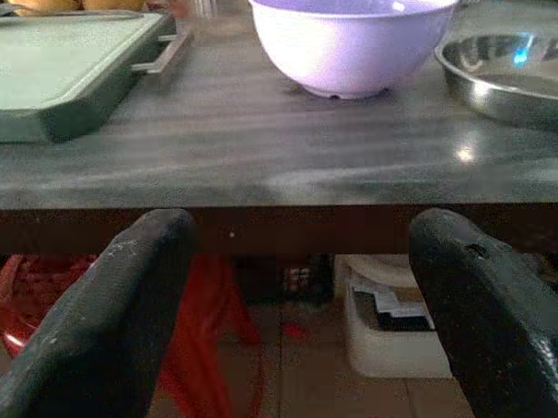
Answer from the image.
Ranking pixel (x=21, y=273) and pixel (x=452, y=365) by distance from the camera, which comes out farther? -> pixel (x=21, y=273)
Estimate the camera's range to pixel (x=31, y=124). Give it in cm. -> roughly 22.1 cm
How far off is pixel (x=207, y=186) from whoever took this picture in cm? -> roughly 19.5 cm
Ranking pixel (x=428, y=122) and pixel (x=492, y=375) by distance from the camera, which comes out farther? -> pixel (x=428, y=122)
